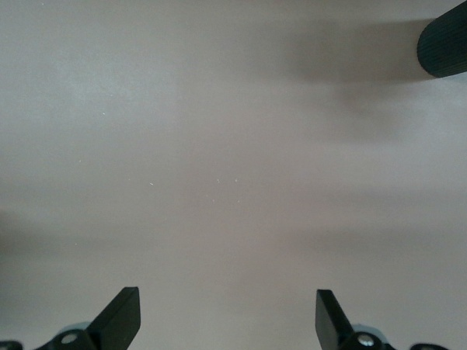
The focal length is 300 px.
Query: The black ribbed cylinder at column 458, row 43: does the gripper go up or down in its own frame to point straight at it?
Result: Up
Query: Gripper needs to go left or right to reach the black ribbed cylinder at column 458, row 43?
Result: Right
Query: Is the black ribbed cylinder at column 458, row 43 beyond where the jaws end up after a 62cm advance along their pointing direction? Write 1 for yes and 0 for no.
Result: 0
